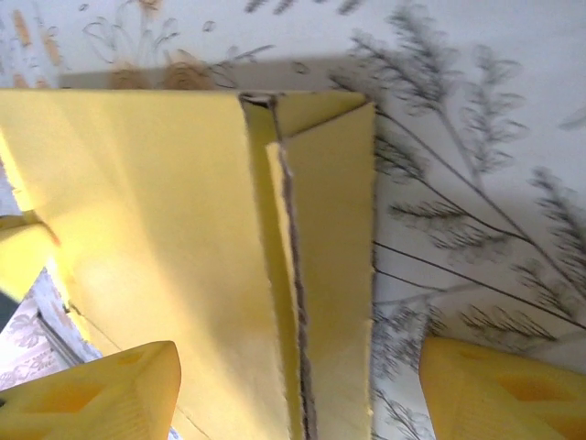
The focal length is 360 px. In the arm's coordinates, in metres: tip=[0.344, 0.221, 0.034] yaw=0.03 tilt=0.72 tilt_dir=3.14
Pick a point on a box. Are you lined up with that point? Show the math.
Box: at (137, 202)
Going straight down, the gripper lands at: (300, 356)
Gap right in the image ≈ -0.063 m
Gap up in the image ≈ 0.030 m
Image right, in the arm's axes = (cos(yaw), sin(yaw)) = (cos(0.03), sin(0.03)) = (1.000, 0.030)
Image up, in the arm's axes = (-sin(yaw), cos(yaw)) = (-0.030, 1.000)
Move = gap right × image right + gap up × image up = -0.063 × (1.000, 0.030) + 0.030 × (-0.030, 1.000) = (-0.064, 0.028) m
New position = tip + move = (0.344, 0.221) + (-0.064, 0.028) = (0.280, 0.249) m
Length of the move = √((-0.064)² + 0.028²) = 0.070 m
Lined up (within 0.02 m)? 0.070 ≥ 0.02, so no
